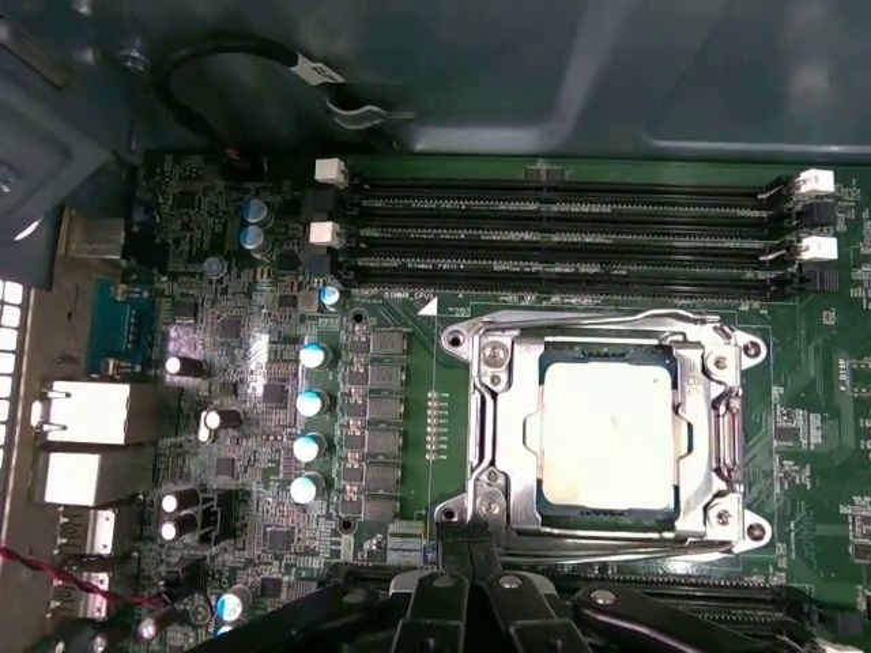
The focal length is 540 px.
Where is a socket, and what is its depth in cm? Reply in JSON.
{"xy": [478, 450], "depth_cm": 16.7}
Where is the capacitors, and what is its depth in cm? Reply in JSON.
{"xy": [310, 403], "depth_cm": 16.6}
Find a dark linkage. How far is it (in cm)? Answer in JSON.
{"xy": [451, 599], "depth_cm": 10.1}
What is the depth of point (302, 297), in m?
0.18
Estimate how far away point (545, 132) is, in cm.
17.3
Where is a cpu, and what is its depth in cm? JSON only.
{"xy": [607, 433], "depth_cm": 16.2}
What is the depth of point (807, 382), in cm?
16.9
